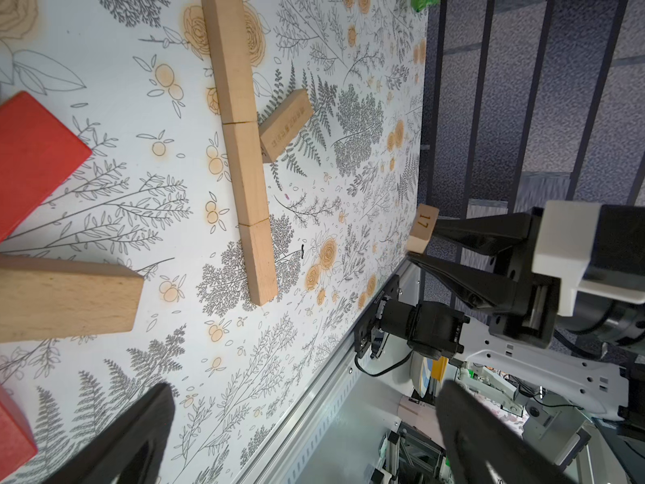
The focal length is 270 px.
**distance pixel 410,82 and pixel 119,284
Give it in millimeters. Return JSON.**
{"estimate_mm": 552}

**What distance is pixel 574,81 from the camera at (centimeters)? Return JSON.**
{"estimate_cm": 53.0}

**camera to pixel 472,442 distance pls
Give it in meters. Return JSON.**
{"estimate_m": 0.082}

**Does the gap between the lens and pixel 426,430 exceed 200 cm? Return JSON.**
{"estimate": false}

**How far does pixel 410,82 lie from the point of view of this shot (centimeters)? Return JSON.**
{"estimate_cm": 51.5}

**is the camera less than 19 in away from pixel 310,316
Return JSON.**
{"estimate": true}

